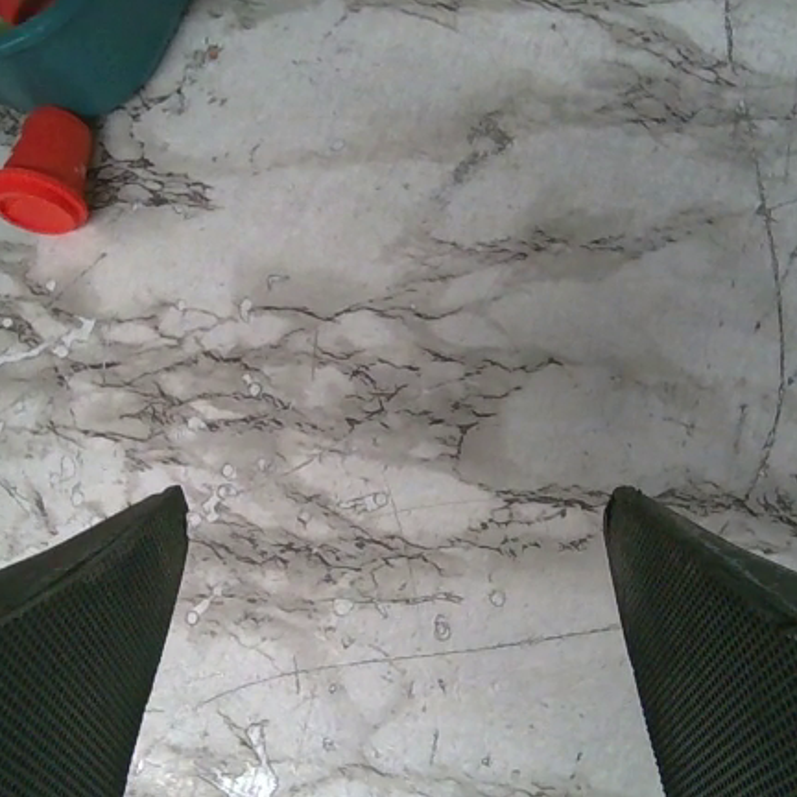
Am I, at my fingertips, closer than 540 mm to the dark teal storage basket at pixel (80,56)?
yes
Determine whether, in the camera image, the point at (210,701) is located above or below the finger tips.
below
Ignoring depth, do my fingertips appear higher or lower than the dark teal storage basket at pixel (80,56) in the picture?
lower
